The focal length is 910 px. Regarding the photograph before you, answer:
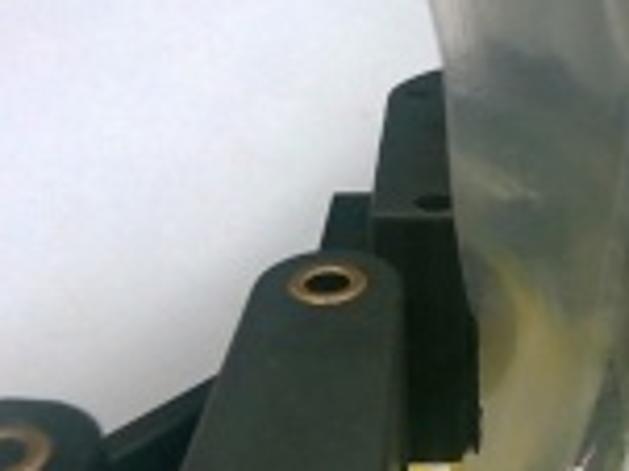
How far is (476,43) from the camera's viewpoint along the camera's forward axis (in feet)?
0.243

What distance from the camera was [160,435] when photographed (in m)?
0.076

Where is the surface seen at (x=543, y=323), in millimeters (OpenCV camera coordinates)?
(22, 8, 83)

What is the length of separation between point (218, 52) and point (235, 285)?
0.146 meters

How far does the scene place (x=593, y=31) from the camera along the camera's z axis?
69 millimetres

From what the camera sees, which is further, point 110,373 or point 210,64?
point 210,64

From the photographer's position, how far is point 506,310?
0.084 metres

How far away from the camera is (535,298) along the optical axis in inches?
3.24

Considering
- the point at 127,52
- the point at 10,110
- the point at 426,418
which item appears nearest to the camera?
the point at 426,418

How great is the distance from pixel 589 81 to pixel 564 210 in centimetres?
1.2

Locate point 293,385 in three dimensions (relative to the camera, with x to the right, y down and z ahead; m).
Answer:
(-0.001, 0.011, 0.068)

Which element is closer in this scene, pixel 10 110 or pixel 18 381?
pixel 18 381

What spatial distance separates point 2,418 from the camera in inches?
2.75

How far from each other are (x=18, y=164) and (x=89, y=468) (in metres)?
0.321

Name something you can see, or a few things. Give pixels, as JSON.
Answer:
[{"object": "clear film", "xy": [597, 2]}]

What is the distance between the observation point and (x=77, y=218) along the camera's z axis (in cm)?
34.9

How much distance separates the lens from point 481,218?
0.267 ft

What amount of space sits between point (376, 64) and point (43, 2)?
0.525ft
